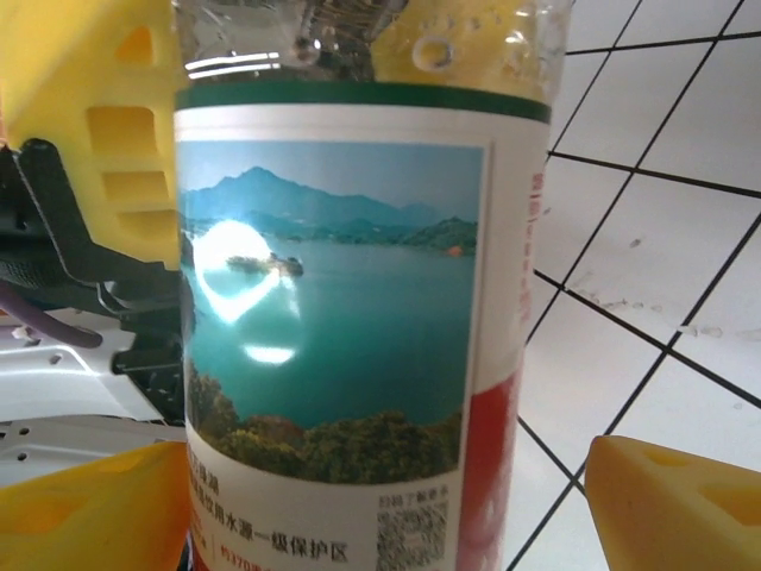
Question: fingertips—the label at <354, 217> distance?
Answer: approx. 5.9 cm

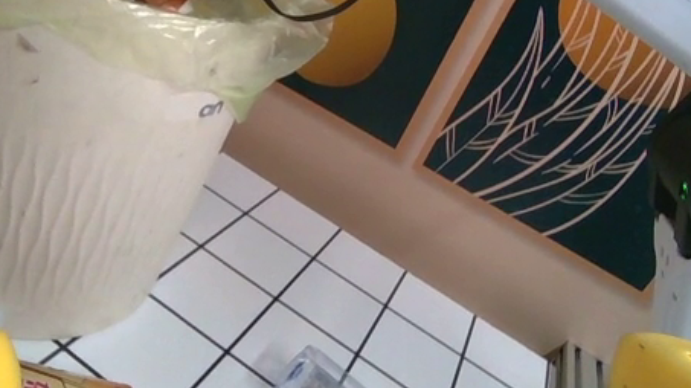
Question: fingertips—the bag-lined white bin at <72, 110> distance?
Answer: approx. 31.6 cm

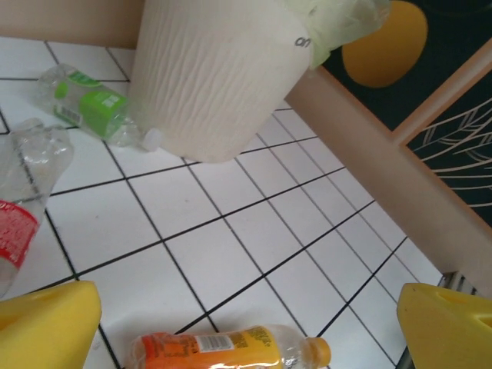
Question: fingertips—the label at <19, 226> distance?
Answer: approx. 24.7 cm

